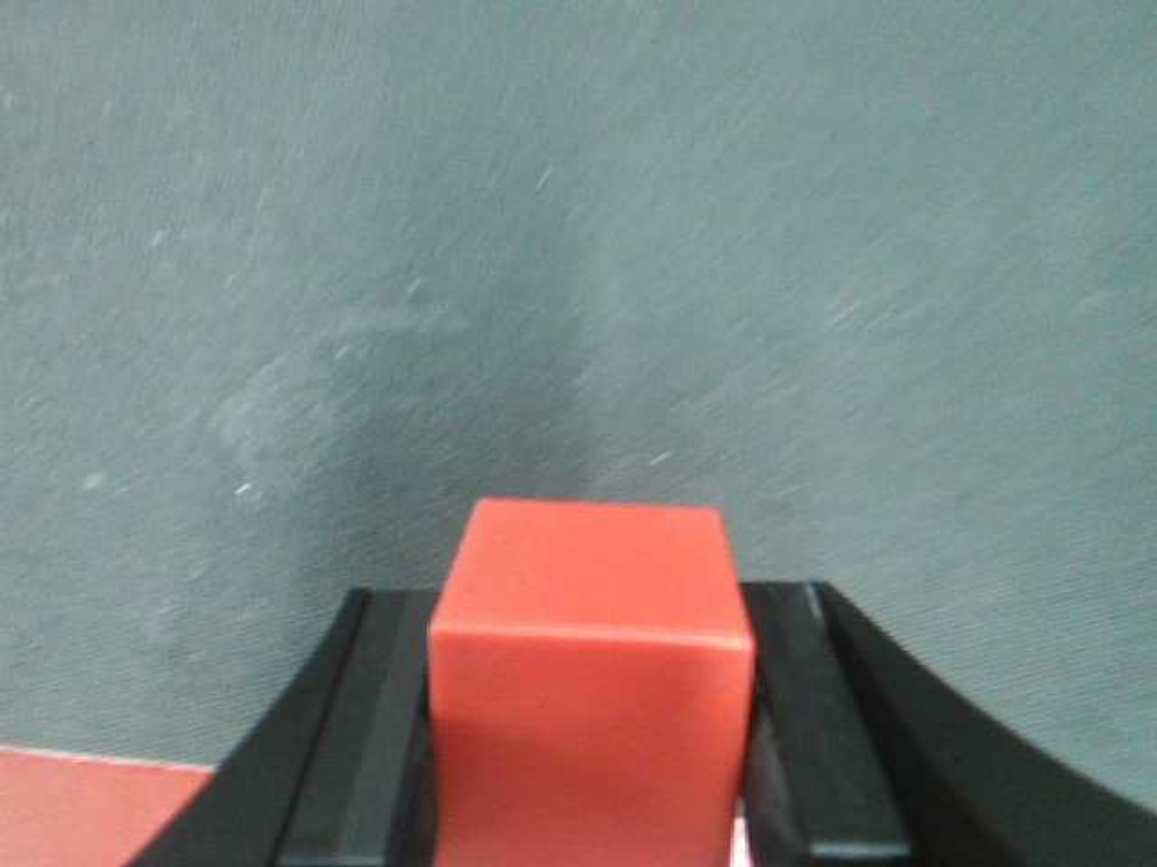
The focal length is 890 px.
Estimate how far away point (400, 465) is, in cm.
25.1
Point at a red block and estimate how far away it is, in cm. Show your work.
Location: (592, 645)
Edge pixels: (431, 683), (751, 683)
Apparent span = 751 - 431 = 320 px
True span ≈ 3.2 cm
Depth = focal length · true span / apparent span = 890 · 3.2 / 320 = 8.9 cm
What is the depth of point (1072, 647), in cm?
24.6
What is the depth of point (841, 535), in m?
0.251
